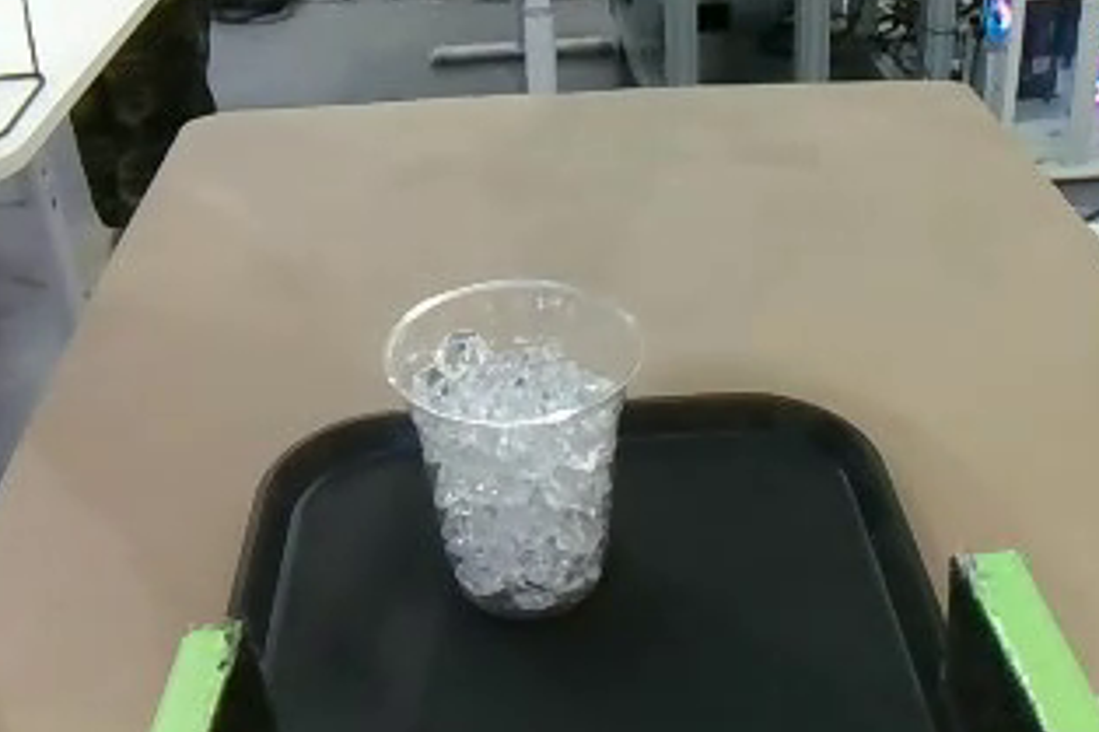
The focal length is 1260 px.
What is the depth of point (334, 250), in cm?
72.1
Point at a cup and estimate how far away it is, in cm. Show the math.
Location: (509, 373)
Endpoints: (512, 281), (512, 614)
Apparent size = 614 − 281 = 333 px
True size ≈ 12.6 cm
Distance = focal length × true size / apparent size = 1260 × 12.6 / 333 = 47.7 cm
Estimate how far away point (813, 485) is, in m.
0.535
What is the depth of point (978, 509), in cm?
52.1
